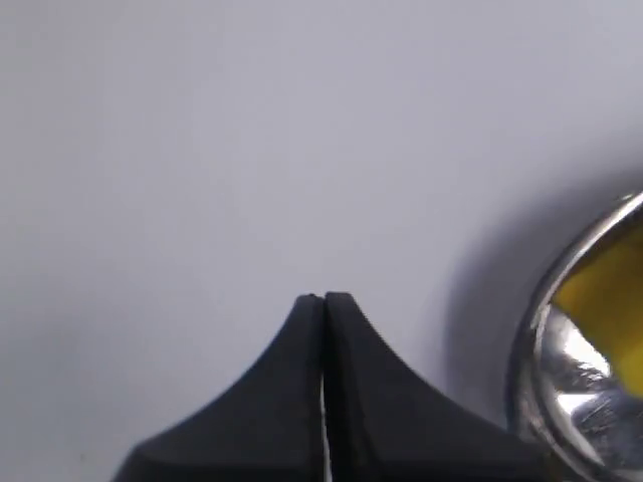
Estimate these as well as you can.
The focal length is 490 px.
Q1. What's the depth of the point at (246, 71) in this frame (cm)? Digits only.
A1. 23.5

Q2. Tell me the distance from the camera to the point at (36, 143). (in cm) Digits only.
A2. 25.3

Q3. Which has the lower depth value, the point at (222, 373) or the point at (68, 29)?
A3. point at (68, 29)

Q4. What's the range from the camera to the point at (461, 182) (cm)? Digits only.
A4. 24.2

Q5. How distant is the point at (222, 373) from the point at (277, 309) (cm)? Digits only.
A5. 5.1

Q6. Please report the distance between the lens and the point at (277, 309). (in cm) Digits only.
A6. 26.7

